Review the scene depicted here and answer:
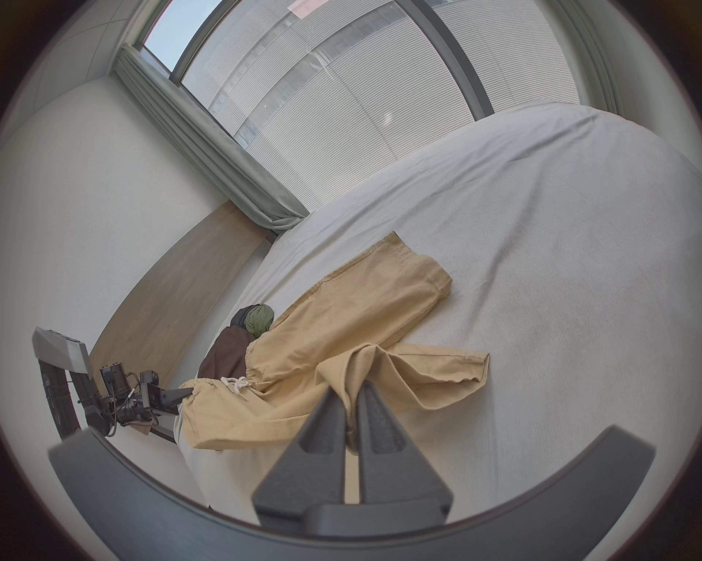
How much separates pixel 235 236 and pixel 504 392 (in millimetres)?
1424

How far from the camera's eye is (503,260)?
21.4 cm

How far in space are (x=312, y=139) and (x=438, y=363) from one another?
1348 millimetres

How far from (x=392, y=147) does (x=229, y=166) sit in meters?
1.066

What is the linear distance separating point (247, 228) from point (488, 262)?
140.8 cm

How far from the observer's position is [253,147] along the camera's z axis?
1078 millimetres

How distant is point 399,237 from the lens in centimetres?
40.6

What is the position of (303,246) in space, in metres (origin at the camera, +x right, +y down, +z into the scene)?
(-0.210, -0.150, 0.818)

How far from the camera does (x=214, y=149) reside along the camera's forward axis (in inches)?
36.08

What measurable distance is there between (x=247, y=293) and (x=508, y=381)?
103.1cm

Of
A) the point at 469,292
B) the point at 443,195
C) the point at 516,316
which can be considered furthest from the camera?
the point at 443,195

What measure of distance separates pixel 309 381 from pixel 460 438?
235 millimetres

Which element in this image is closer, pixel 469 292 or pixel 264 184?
pixel 469 292

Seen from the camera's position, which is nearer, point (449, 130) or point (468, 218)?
point (468, 218)

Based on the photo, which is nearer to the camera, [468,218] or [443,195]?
[468,218]

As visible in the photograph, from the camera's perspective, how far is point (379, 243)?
0.414 metres

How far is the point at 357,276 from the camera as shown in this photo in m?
0.399

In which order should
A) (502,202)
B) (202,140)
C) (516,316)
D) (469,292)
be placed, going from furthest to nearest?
(202,140), (502,202), (469,292), (516,316)

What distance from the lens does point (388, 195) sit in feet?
1.999

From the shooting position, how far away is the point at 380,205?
1.939 ft

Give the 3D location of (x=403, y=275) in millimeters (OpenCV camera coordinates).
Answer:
(77, -7, 271)

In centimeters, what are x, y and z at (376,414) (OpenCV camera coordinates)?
(1.0, 5.2, 6.3)

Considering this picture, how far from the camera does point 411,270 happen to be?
26.9cm
